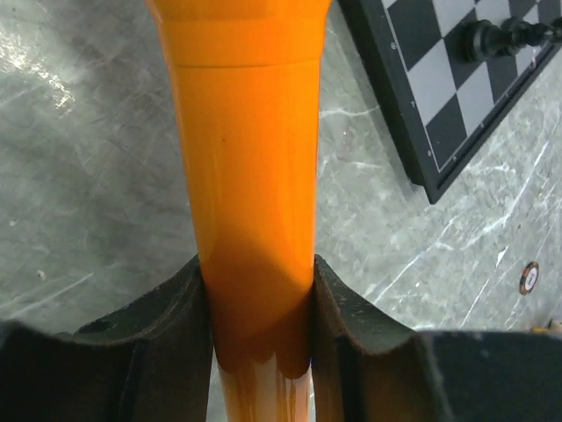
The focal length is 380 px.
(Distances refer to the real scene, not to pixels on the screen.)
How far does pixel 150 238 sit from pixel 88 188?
0.108ft

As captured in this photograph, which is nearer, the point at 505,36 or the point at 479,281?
the point at 505,36

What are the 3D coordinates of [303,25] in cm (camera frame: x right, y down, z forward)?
(0.4, -3.7, 7.6)

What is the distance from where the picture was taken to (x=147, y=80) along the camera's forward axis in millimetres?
149

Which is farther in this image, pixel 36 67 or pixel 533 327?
pixel 533 327

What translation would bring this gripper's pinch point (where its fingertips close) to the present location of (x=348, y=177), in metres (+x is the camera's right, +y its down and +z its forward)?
(0.046, -0.038, 0.076)

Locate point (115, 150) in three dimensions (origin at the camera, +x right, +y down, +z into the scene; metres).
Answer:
(-0.065, -0.024, 0.149)

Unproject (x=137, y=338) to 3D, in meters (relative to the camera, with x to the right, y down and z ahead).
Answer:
(-0.024, 0.021, 0.063)

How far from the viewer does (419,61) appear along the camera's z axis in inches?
8.20

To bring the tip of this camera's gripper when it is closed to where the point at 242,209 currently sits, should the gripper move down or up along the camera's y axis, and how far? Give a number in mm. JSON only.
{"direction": "up", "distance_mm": 19}

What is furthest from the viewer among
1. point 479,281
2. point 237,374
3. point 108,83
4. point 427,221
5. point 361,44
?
point 479,281

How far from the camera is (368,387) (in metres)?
0.052

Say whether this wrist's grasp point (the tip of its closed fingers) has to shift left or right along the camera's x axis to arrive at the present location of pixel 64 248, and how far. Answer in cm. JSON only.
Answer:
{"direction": "left", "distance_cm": 7.8}

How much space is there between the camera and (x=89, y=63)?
0.449 feet

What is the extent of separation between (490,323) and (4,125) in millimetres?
437

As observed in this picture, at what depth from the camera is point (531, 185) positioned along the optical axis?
0.378 meters

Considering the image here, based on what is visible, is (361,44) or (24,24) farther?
(361,44)

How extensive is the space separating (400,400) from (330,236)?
186 mm

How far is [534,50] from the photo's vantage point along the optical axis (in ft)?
0.916

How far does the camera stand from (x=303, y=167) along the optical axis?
9.2 centimetres

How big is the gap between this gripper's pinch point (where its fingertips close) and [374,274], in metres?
0.134

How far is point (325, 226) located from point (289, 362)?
0.374 ft

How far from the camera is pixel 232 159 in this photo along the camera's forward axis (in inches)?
3.32

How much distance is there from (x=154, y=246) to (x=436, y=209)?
21.4 centimetres

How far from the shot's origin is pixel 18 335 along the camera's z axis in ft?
0.120

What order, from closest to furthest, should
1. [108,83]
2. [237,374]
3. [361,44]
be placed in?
[237,374] < [108,83] < [361,44]

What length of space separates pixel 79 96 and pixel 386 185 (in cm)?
18.2
